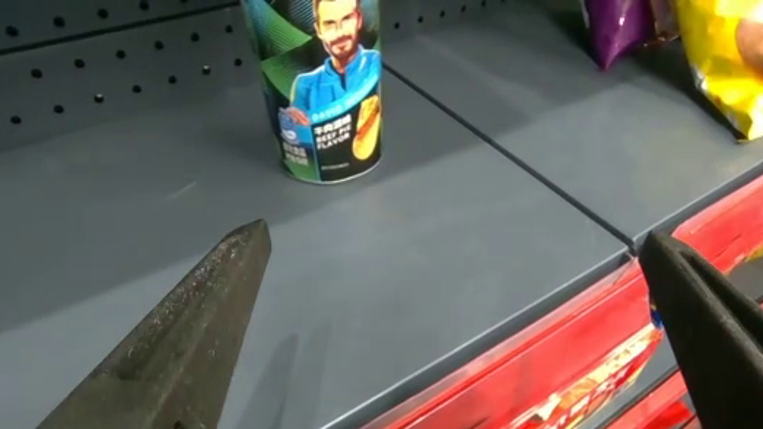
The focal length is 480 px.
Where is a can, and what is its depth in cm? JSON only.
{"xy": [315, 35], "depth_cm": 22.1}
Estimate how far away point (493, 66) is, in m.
0.372
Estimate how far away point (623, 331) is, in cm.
24.1
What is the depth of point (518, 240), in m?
0.249
